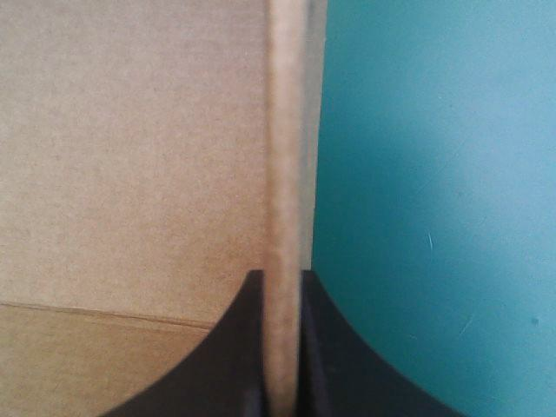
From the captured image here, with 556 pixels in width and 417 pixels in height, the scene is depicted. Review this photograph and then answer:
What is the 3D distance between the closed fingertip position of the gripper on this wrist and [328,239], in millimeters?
202

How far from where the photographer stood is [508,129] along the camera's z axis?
0.28 metres

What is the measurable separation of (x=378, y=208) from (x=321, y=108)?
0.292ft

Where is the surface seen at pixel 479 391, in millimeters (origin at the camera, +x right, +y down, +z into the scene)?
(127, 127, 271)

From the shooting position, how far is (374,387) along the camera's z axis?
67mm

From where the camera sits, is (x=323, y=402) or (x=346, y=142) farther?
(x=346, y=142)

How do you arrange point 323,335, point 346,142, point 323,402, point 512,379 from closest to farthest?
point 323,402, point 323,335, point 512,379, point 346,142

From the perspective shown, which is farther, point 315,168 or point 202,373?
point 315,168

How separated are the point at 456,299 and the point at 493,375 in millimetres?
49

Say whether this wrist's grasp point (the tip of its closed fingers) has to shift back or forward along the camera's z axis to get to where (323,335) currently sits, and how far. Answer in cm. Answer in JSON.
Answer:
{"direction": "back", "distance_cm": 3.8}

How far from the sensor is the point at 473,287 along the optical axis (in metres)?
0.28

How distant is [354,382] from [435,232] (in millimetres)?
243

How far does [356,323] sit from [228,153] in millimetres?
191

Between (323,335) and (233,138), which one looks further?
(233,138)

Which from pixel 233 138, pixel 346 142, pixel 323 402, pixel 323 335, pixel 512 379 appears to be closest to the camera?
pixel 323 402

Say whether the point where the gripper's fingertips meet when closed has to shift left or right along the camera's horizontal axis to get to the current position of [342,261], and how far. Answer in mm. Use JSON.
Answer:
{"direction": "right", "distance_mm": 47}

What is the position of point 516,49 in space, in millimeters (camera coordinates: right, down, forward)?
(157, -92, 285)

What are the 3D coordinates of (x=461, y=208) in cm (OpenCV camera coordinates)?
(12.3, 1.3, 28.7)

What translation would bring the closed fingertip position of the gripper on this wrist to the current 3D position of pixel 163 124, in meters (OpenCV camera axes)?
(-0.047, -0.058, 0.051)

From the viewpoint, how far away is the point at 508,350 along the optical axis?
26.8cm

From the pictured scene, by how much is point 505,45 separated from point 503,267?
145mm

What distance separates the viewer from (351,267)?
31.2cm

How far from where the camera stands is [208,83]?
168 millimetres

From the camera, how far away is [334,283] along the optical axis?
1.036 feet

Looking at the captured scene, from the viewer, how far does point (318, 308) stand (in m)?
0.10

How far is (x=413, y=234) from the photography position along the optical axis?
298 millimetres
